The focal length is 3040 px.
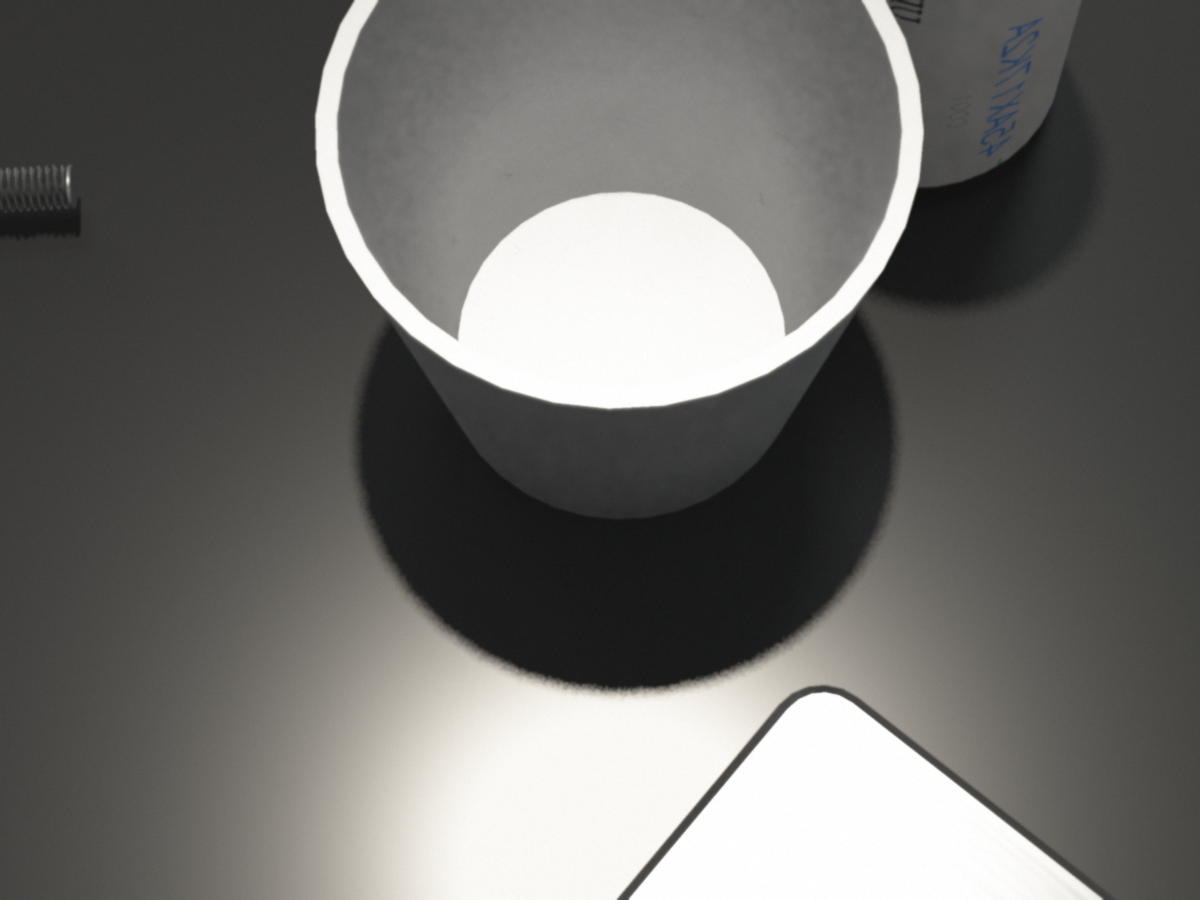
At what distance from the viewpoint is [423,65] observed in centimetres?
47.4

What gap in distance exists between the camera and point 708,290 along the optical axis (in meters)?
0.53

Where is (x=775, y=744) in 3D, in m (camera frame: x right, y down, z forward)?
(0.028, 0.047, 0.490)

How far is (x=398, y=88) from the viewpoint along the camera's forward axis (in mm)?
470

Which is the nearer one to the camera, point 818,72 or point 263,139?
point 818,72

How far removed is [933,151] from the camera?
51.8 cm

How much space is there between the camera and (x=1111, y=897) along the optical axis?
482mm

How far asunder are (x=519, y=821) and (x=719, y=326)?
0.303 ft

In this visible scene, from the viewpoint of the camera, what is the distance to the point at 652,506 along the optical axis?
0.51 meters

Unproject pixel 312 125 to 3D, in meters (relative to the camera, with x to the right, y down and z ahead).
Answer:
(-0.051, -0.058, 0.542)

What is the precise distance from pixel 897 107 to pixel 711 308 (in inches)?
3.38

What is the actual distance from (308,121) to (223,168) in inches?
0.69

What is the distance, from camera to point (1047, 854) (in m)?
0.48

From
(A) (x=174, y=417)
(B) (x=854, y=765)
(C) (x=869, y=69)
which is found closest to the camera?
(C) (x=869, y=69)

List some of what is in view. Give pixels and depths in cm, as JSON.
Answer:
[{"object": "cup", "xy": [619, 219], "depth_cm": 53.1}]

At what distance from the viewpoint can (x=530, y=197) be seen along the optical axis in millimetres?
526

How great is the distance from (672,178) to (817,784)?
4.34 inches

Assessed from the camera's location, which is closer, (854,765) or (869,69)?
(869,69)
